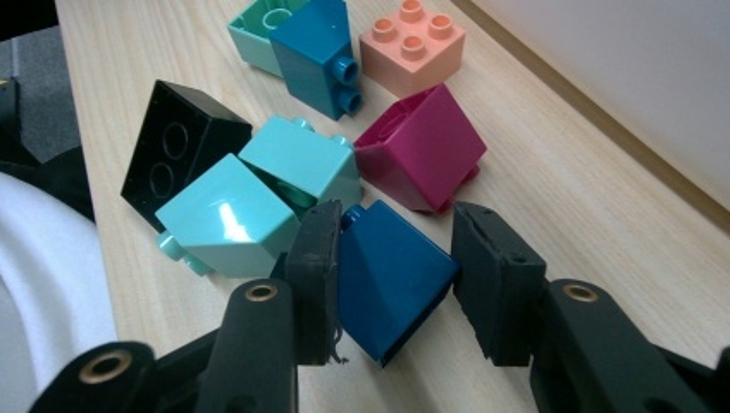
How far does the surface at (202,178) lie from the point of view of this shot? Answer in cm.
about 11.3 cm
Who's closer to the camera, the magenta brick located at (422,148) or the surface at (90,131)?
the magenta brick located at (422,148)
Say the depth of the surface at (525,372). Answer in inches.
about 4.3 in
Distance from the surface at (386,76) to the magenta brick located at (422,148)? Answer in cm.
about 5.4 cm
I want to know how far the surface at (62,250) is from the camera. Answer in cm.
about 18.2 cm
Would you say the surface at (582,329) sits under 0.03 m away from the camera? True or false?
false
